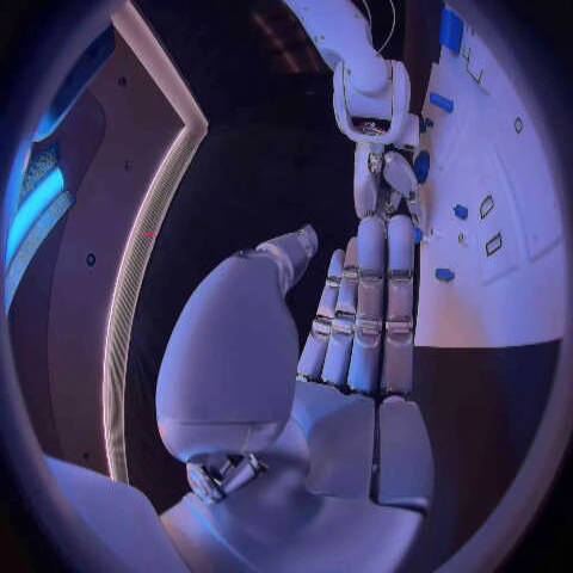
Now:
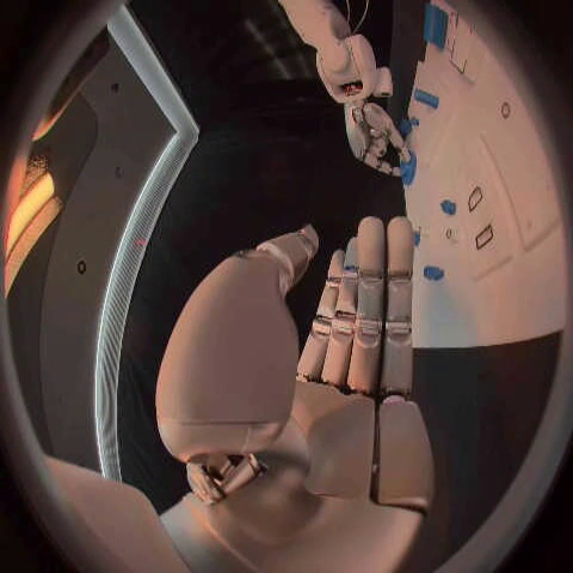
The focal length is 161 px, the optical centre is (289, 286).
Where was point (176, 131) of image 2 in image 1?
[184, 125]
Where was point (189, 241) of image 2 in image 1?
[198, 234]
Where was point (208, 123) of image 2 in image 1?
[217, 117]
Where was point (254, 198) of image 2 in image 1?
[264, 193]
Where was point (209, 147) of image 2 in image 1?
[218, 141]
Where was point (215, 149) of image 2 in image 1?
[224, 143]
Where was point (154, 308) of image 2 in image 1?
[162, 300]
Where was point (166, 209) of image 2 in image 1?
[175, 202]
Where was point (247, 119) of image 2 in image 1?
[257, 114]
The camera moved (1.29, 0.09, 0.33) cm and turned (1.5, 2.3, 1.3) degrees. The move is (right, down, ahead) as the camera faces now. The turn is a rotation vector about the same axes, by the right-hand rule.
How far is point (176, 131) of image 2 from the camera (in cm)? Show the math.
In image 1: (184, 125)
Lens distortion: too large to triangulate
Depth ~ 112.4 cm
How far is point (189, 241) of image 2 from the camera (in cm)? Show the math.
In image 1: (198, 234)
Lens distortion: too large to triangulate
Depth ~ 89.2 cm
